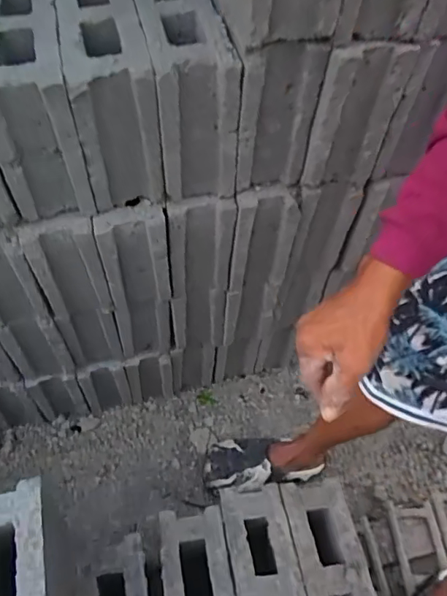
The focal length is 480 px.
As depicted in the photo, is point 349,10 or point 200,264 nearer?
point 349,10

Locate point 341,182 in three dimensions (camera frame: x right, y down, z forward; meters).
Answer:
(0.168, -0.165, 0.687)

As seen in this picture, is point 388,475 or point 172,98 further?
point 388,475

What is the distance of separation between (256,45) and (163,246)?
290 millimetres

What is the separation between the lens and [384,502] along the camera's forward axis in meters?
1.020

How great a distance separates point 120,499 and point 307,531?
428 millimetres

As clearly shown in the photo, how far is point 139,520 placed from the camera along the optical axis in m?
0.976

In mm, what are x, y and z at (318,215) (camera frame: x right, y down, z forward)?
(144, -126, 736)

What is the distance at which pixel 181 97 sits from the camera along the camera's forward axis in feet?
1.772

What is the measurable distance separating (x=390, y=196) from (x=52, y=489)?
0.870 metres

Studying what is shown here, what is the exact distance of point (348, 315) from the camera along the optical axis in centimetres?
42.8

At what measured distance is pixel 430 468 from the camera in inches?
42.53

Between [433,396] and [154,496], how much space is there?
2.068ft

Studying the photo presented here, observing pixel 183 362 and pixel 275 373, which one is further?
pixel 275 373

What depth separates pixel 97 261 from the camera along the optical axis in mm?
691

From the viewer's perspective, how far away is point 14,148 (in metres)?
0.526

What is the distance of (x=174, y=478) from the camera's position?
1.028 m

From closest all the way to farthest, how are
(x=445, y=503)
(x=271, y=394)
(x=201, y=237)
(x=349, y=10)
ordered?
(x=349, y=10) < (x=201, y=237) < (x=445, y=503) < (x=271, y=394)

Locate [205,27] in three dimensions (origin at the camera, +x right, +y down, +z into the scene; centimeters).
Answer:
(-2.2, -33.7, 58.5)

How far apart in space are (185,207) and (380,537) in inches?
29.51

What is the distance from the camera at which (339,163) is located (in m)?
0.655

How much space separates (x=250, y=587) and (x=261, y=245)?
504 mm

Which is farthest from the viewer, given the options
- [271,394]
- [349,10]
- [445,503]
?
[271,394]
